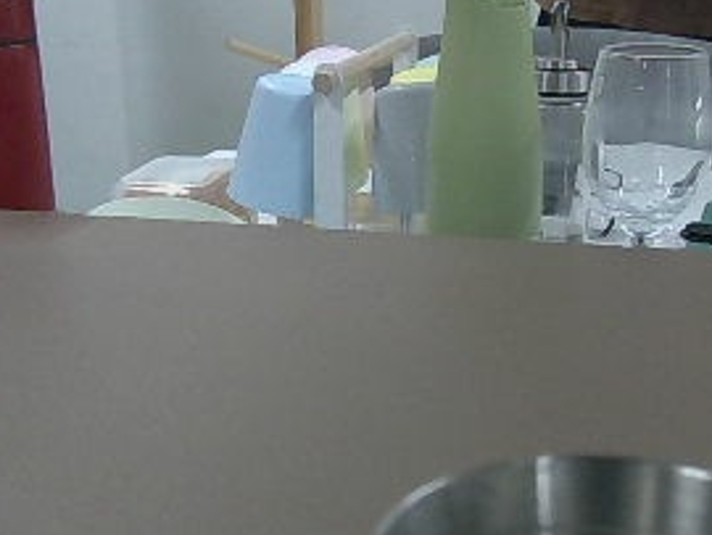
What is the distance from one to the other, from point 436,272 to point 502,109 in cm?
13.6

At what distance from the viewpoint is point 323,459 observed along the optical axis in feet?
1.333

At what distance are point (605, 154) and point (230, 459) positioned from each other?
0.365 meters

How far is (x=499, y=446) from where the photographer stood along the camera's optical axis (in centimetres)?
41.1

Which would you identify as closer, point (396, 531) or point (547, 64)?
point (396, 531)

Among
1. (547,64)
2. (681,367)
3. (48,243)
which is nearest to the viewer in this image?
(681,367)

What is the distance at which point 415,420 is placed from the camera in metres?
0.434

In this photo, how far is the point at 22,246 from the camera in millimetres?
659

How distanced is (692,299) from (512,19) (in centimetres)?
21.0

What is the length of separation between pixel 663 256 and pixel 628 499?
1.625 ft

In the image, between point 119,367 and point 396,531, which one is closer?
point 396,531

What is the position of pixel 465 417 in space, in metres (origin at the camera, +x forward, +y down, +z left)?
(0.436, 0.054, -0.039)

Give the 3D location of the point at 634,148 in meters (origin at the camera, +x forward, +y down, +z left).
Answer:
(0.688, -0.067, -0.157)

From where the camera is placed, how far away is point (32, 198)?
2.528 ft

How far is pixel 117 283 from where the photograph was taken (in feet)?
1.952

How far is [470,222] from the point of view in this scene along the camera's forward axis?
709 millimetres

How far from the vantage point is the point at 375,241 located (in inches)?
25.88

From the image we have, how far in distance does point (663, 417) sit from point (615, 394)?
0.024 metres

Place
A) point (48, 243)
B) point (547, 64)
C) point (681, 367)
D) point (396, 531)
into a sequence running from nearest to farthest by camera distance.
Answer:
point (396, 531) < point (681, 367) < point (48, 243) < point (547, 64)

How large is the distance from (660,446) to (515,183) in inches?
12.51

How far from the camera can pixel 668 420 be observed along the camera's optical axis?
42.8cm

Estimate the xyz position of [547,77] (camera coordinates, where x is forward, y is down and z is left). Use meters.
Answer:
(0.845, -0.131, -0.132)
